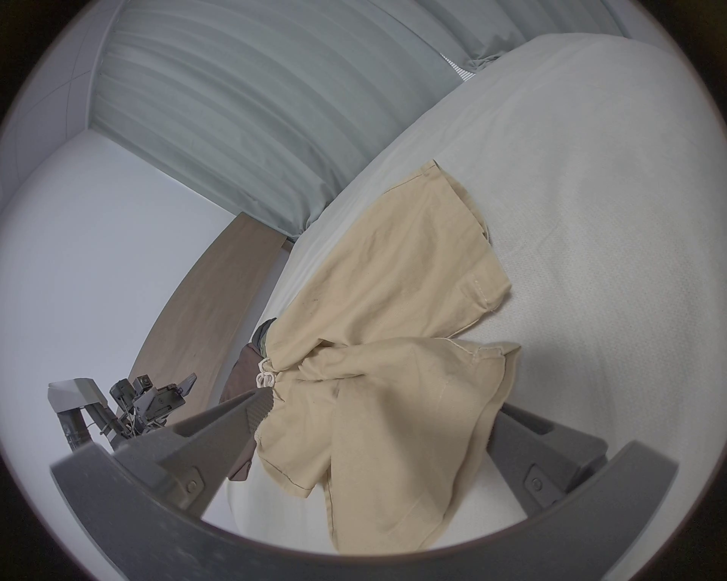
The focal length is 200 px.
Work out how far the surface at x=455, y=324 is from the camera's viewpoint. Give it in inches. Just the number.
5.1
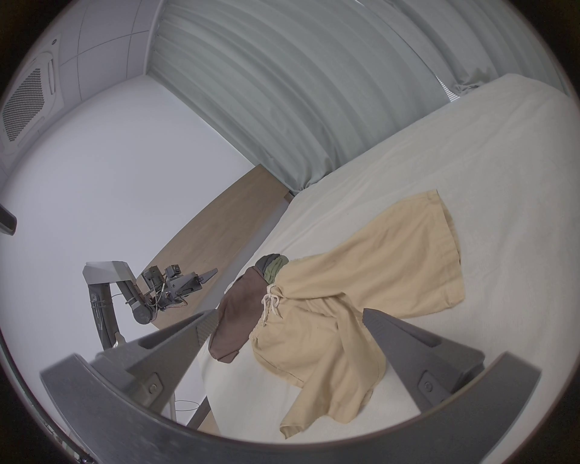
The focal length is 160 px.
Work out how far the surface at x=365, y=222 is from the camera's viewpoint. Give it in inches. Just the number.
16.3
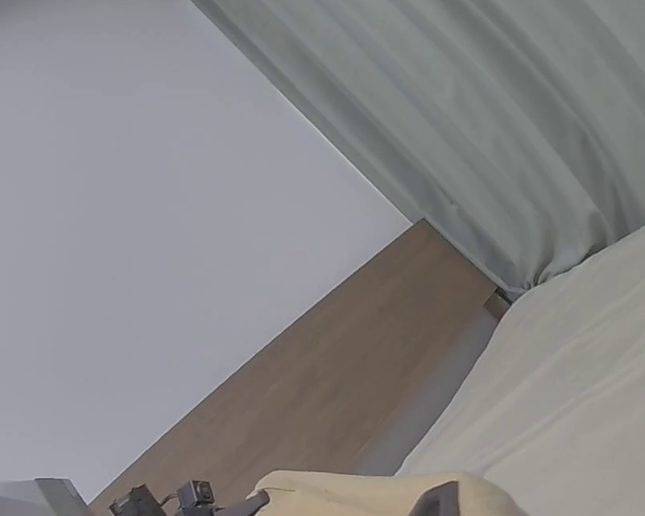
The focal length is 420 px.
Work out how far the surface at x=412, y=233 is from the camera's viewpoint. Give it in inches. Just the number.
59.2
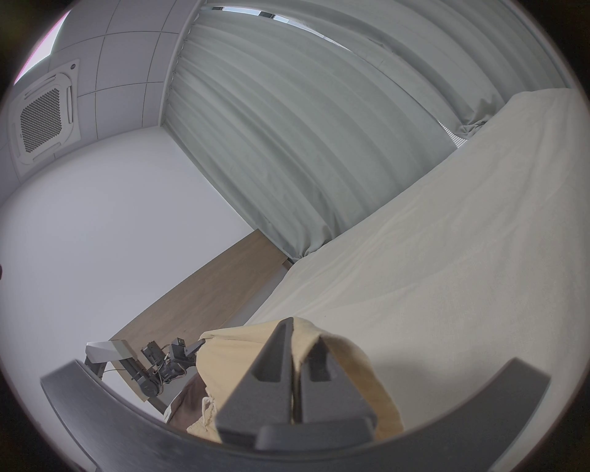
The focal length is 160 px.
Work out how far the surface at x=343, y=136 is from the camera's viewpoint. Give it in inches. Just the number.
30.5
